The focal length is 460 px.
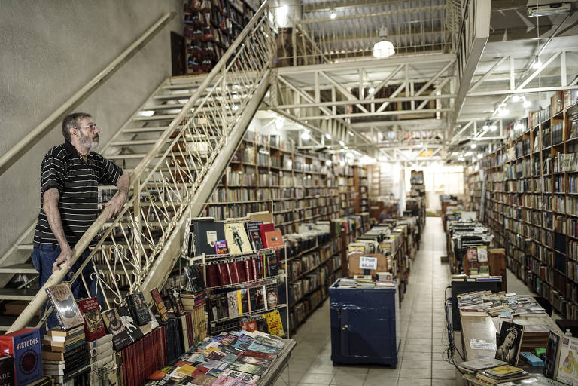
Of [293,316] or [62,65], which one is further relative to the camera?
[293,316]

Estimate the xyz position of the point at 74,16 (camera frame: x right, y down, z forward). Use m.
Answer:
(-2.52, -2.06, 5.45)

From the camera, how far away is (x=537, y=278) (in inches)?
318

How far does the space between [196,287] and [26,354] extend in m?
1.70

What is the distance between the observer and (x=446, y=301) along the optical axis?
559cm

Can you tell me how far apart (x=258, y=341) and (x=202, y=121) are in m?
3.51

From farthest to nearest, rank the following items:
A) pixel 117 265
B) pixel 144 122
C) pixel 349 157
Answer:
pixel 349 157
pixel 144 122
pixel 117 265

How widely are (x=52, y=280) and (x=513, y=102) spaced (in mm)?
9230

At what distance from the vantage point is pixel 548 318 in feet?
12.1

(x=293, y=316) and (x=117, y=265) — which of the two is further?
(x=293, y=316)

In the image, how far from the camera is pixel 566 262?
21.2 feet

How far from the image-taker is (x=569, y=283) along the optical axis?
6.39 meters

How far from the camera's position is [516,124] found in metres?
9.96

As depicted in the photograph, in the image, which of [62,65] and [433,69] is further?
[433,69]

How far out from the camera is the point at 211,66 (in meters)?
8.29

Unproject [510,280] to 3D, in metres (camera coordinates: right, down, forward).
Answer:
(4.62, 1.81, 9.70)

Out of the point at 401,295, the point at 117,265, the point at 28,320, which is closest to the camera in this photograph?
the point at 28,320

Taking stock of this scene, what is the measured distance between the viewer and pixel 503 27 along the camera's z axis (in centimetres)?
546

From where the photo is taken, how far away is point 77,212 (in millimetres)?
3174

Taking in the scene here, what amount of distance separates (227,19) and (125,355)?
7.90m

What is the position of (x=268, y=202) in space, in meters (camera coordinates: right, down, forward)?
(-0.40, 0.18, 8.90)

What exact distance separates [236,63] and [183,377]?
5.30m

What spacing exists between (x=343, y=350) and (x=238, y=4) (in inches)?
304
